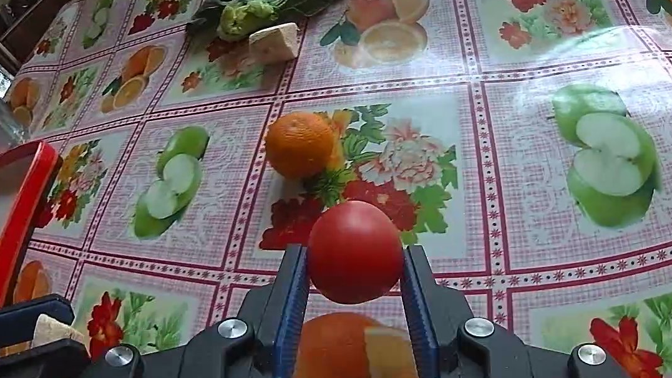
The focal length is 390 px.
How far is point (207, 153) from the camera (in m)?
0.233
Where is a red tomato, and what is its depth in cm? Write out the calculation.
Pixel: (354, 244)
Opposite edges: (355, 200), (355, 303)
Span in the image = 303 - 200 = 103 px
Physical span ≈ 3.2 cm
Depth = focal length · physical span / span in the image = 390 · 3.2 / 103 = 12.1 cm
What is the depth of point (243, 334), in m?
0.076
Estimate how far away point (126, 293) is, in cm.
18.0
